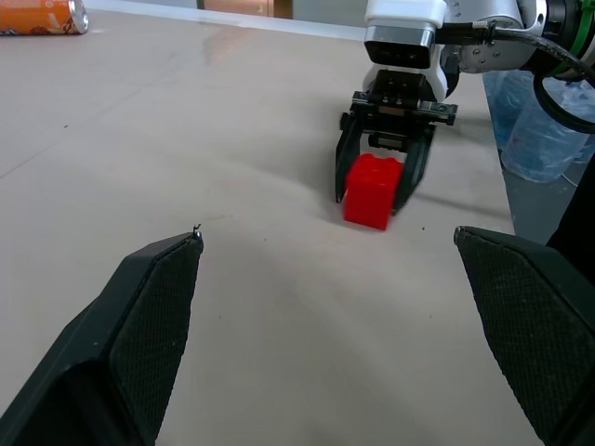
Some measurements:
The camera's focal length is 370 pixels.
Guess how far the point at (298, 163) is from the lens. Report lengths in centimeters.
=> The depth is 31.2 centimeters.
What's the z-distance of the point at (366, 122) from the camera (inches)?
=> 11.2 inches or so.
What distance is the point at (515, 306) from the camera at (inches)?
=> The point at (515, 306) sits about 2.9 inches away.
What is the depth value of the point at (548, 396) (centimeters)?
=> Approximately 6.5 centimeters.
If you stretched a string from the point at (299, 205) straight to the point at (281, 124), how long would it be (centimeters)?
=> About 13.1 centimeters.
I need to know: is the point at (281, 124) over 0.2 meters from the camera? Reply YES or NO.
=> YES.
